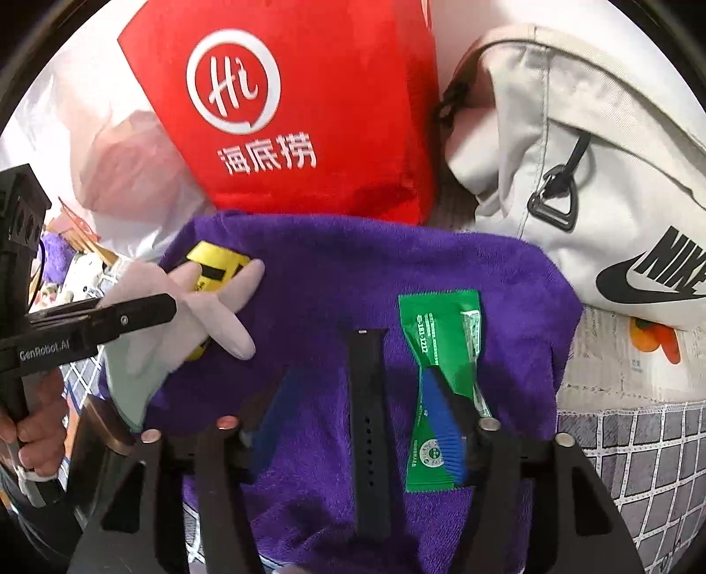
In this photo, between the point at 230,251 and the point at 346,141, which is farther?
the point at 230,251

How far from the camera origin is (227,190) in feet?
0.743

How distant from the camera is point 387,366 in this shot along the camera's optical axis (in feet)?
0.537

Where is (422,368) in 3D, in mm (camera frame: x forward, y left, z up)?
(156, -38, -41)

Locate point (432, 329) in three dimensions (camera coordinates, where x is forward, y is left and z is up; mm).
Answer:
(166, -46, -18)

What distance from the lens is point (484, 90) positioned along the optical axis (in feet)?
0.409

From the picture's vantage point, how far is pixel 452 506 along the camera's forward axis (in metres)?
0.109

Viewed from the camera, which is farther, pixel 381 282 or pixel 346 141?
pixel 381 282

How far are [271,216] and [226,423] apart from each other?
0.601ft

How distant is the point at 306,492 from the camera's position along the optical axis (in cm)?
12.4

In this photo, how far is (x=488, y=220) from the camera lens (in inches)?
7.82

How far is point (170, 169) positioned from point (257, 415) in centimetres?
29.6

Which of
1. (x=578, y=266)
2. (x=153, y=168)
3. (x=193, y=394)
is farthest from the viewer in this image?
(x=153, y=168)

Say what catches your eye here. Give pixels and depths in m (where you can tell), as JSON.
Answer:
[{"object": "purple towel", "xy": [441, 274], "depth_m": 0.182}, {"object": "grid-patterned grey bedsheet", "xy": [640, 451]}, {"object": "beige Nike backpack", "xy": [596, 155]}, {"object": "red Haidilao bag", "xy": [309, 111], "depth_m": 0.135}]

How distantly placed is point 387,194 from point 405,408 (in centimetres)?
13.9

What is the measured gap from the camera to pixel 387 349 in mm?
170

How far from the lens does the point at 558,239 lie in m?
0.133

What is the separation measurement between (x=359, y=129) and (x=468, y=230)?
12.9 cm
